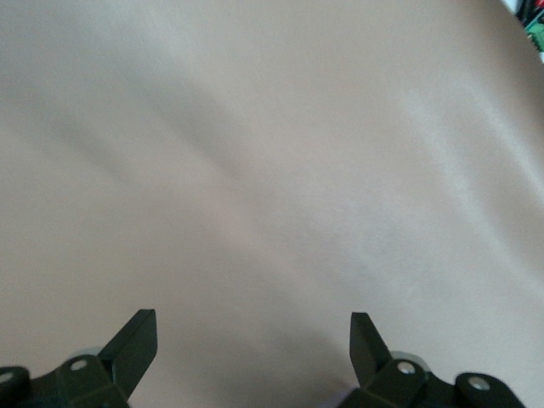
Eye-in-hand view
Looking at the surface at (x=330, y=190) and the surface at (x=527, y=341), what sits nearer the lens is the surface at (x=330, y=190).
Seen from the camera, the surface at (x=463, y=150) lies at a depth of 29.6 cm.
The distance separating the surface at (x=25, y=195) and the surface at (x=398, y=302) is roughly 36.0 cm.
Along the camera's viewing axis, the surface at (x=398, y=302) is 33.6 cm out.
